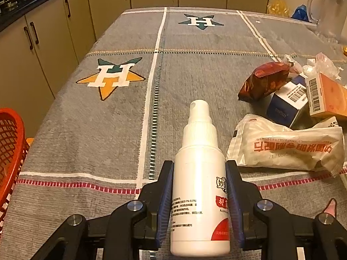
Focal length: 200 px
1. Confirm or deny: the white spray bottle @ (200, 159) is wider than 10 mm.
Yes
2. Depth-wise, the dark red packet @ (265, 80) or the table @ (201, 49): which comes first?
The dark red packet
